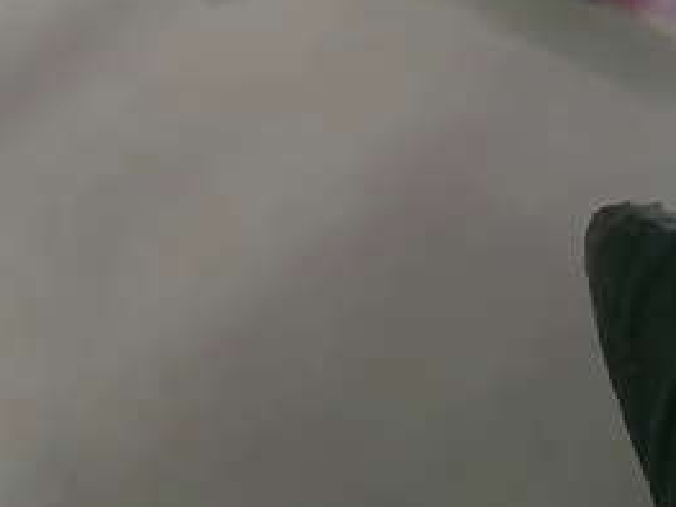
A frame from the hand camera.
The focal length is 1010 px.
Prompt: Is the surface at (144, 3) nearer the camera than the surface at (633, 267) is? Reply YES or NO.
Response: NO

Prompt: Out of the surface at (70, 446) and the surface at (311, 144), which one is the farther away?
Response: surface at (311, 144)

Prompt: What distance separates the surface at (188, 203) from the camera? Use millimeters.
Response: 184

